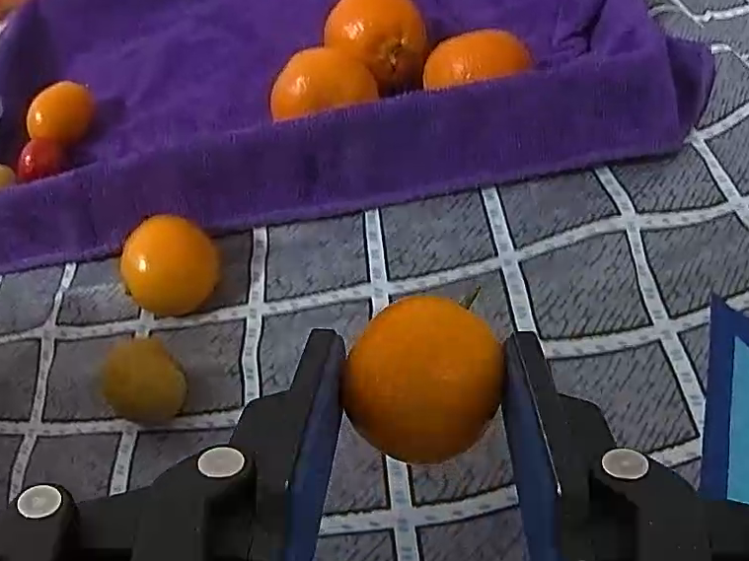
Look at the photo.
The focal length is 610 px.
For the round orange located at (424, 370), the stationary target, which direction must the small red fruit located at (41, 157) be moved horizontally in the image? right
With the small red fruit located at (41, 157) as the reference, is the yellowish fruit located at (140, 379) down or up on screen? down
Can you tell whether the small red fruit located at (41, 157) is farther from the camera or closer to it than the round orange located at (424, 370)? farther
Given the round orange located at (424, 370), is the small red fruit located at (41, 157) down or up from it in the picture? up
Which way must the round orange located at (424, 370) move to reach the yellowish fruit located at (140, 379), left or right? left
Please say whether the round orange located at (424, 370) is too wide for gripper fingers that open to 1.1 cm. Yes or no? Yes
When the round orange located at (424, 370) is moved over to the yellowish fruit located at (140, 379), does it end up farther from the camera or closer to it? farther
